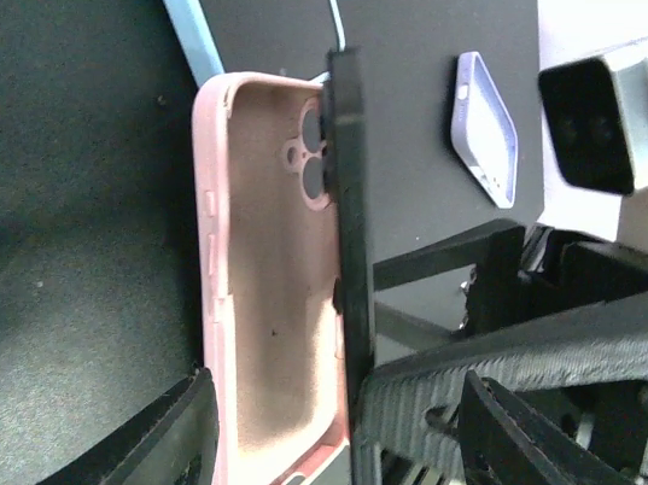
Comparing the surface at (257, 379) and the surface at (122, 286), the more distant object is the surface at (257, 379).
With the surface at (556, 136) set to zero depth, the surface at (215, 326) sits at -2.1 cm.
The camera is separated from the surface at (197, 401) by 8.4 cm.
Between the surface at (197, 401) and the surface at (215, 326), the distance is 5.3 cm.
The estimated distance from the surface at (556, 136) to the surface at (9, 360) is 16.9 cm.
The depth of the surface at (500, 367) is 10.2 cm.
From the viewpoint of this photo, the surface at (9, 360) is 10.8 cm away.
